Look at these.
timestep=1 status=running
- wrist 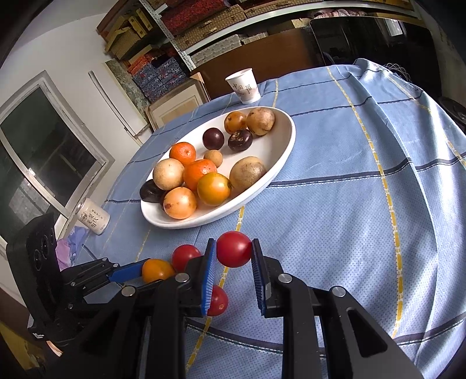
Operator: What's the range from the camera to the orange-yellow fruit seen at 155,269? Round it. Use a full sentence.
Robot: From the lens, the orange-yellow fruit seen at 155,269 is about 16 centimeters away.
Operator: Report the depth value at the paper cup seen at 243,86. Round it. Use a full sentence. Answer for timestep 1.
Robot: The depth of the paper cup seen at 243,86 is 37 centimeters.
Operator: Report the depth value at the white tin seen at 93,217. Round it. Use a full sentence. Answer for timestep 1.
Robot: Measured from the camera, the white tin seen at 93,217 is 33 centimeters away.
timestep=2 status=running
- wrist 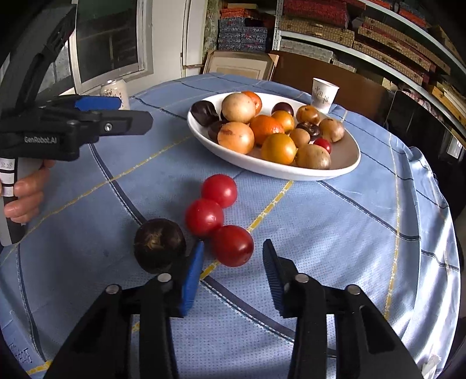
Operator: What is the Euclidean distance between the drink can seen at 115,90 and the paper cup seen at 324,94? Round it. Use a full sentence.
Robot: As the crow flies, the drink can seen at 115,90 to the paper cup seen at 324,94 is 48 centimeters.
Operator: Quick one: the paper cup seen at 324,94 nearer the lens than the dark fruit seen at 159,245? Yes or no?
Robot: No.
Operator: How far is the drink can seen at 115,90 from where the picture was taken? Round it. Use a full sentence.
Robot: From the lens, the drink can seen at 115,90 is about 26 centimeters away.
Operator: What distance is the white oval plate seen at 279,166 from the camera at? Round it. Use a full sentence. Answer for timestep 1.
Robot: From where the picture was taken, the white oval plate seen at 279,166 is about 17 centimeters away.
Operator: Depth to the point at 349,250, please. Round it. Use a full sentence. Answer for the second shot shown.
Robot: The camera's distance to the point at 349,250 comes out to 14 centimeters.
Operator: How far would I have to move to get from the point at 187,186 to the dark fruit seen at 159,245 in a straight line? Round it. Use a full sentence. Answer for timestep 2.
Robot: Taking depth into account, the point at 187,186 and the dark fruit seen at 159,245 are 8 centimeters apart.
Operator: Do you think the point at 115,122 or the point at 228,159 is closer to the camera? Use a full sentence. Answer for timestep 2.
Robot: Comparing the point at 115,122 and the point at 228,159, the smaller distance from the camera belongs to the point at 115,122.
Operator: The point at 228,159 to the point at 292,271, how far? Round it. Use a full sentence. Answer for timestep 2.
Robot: The distance separating the point at 228,159 and the point at 292,271 is roughly 13 centimeters.
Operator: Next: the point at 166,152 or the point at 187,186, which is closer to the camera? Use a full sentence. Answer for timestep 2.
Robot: Checking the point at 166,152 against the point at 187,186, the one with less depth is the point at 187,186.
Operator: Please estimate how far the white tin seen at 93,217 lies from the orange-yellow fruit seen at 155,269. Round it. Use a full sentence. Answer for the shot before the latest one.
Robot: Measured in 3D, the distance from the white tin seen at 93,217 to the orange-yellow fruit seen at 155,269 is 31 centimeters.
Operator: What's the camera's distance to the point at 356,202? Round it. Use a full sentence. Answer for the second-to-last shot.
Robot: From where the picture was taken, the point at 356,202 is about 14 centimeters away.
